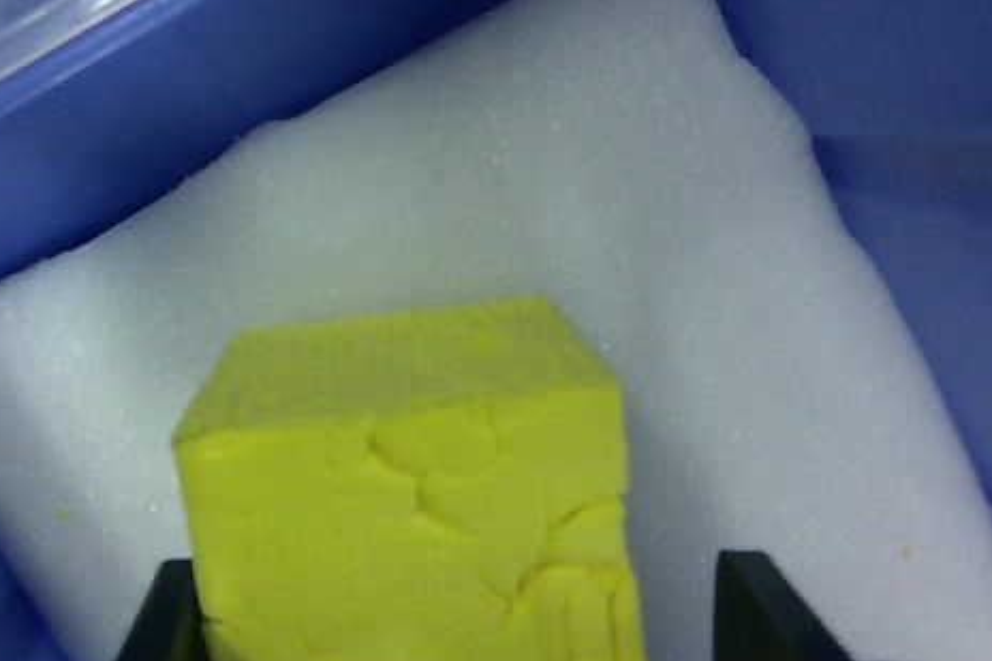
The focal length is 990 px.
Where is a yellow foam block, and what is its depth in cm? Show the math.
Position in the image: (403, 482)
Opposite edges: (198, 564), (623, 521)
Apparent size = √((623 − 198)² + (564 − 521)²) = 427 px
Real size ≈ 5.6 cm
Distance from the camera = focal length × real size ÷ apparent size = 990 × 5.6 ÷ 427 = 13.0 cm
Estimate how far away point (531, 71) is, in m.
0.187
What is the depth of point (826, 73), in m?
0.165
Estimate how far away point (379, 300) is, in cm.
19.1
